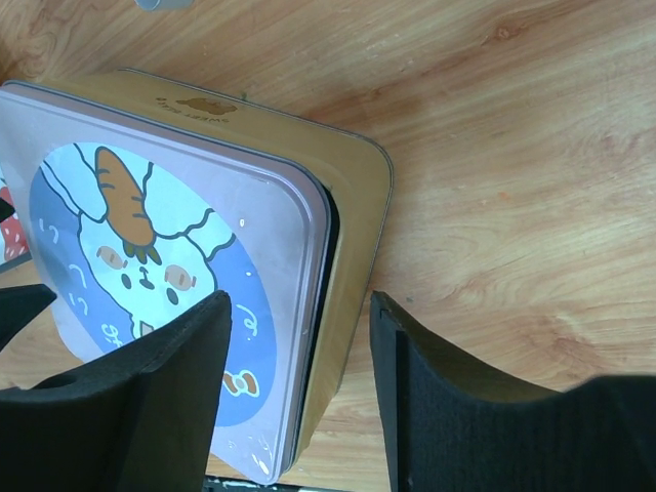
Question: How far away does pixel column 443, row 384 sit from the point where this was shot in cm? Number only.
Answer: 7

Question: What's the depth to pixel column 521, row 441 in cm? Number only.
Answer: 5

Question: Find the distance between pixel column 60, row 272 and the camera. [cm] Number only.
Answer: 25

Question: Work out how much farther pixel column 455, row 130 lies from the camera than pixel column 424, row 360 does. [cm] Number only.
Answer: 10

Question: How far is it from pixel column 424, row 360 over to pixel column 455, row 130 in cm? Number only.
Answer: 13

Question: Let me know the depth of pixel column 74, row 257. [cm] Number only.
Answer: 24

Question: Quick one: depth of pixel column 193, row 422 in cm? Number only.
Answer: 10

